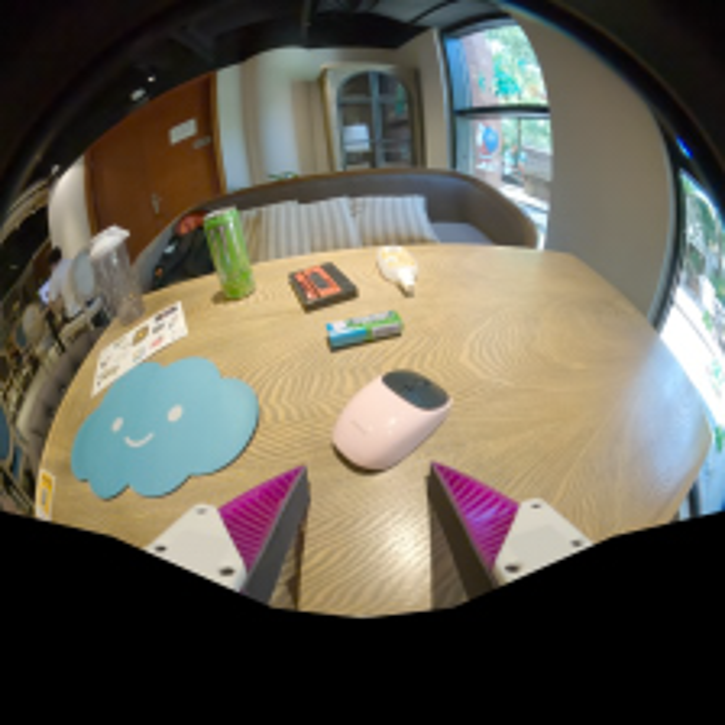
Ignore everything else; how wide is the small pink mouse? 2.2 inches.
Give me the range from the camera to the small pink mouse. 8.0 inches.
